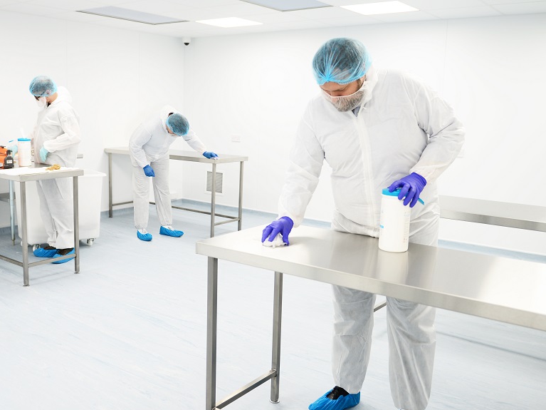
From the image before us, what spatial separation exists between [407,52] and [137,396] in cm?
400

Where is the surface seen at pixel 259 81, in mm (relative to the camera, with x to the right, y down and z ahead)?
(-156, -1418, 5911)

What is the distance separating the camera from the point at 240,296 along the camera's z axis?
341 cm

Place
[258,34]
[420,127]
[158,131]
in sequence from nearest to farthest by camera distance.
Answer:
1. [420,127]
2. [158,131]
3. [258,34]

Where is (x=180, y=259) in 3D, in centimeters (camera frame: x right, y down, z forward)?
(-76, 45, 423)

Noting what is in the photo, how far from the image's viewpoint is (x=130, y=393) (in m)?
2.23

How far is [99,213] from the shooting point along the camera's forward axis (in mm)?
4476

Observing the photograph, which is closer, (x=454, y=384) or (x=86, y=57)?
(x=454, y=384)

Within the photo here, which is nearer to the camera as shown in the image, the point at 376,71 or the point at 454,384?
the point at 376,71

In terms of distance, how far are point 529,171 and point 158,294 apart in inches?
131

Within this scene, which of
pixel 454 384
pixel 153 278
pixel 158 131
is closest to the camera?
pixel 454 384

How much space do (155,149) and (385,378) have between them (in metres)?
3.20

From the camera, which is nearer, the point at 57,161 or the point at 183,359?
the point at 183,359

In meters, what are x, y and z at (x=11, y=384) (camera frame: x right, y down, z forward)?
(-1.16, 0.79, 2.27)

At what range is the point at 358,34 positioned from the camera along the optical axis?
202 inches

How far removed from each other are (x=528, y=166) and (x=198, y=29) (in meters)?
3.62

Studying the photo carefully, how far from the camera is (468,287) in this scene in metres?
1.36

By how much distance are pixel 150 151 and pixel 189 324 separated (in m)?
2.32

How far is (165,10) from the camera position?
4.45 metres

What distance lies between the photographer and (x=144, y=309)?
10.4ft

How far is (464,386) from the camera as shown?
7.77 feet

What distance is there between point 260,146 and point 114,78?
1782 mm

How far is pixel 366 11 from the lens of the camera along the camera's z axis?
14.5 ft
